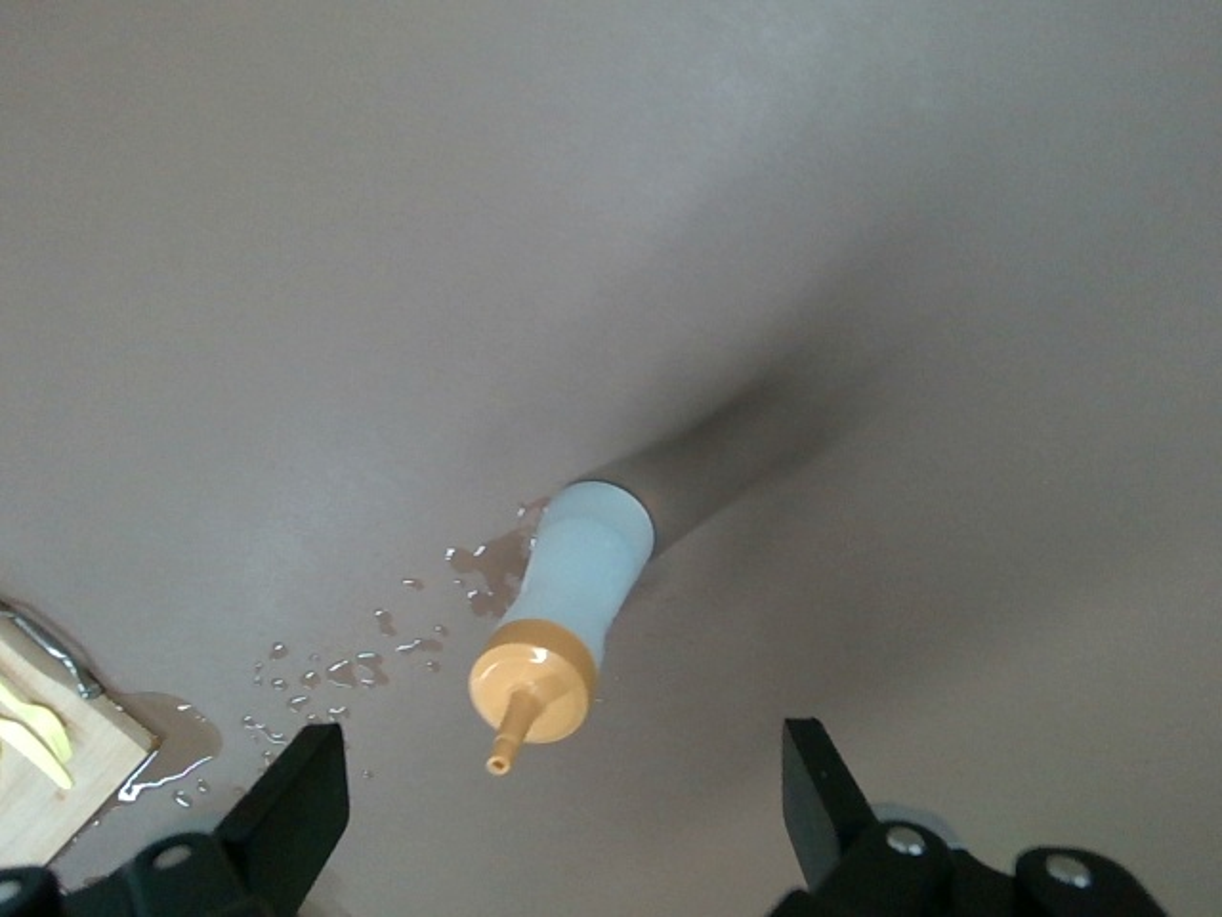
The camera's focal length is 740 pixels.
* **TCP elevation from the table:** 281 millimetres
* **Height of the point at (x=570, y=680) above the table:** 159 millimetres
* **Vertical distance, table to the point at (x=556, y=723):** 161 millimetres
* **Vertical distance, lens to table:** 407 millimetres
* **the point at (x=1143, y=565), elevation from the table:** 0 millimetres
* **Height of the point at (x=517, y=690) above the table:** 163 millimetres
